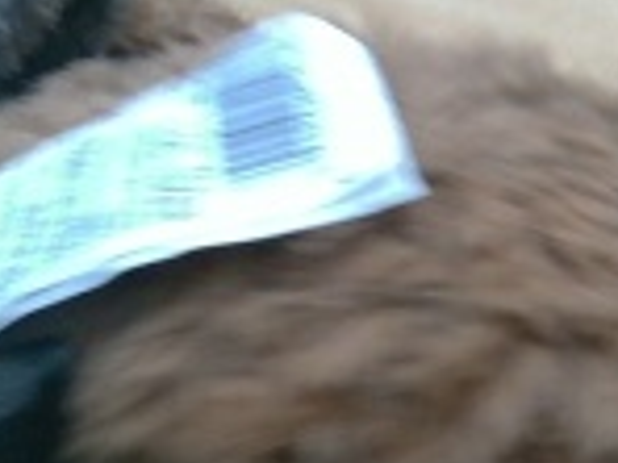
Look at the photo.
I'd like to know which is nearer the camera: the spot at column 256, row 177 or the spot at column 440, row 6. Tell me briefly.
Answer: The closer one is the spot at column 256, row 177.
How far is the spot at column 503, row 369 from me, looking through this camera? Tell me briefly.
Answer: Roughly 3.2 inches.
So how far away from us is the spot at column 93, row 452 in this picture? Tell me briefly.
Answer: Roughly 3.3 inches from the viewpoint.
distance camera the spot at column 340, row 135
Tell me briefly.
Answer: About 3.6 inches.
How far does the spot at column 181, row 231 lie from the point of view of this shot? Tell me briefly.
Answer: That's 3.4 inches.
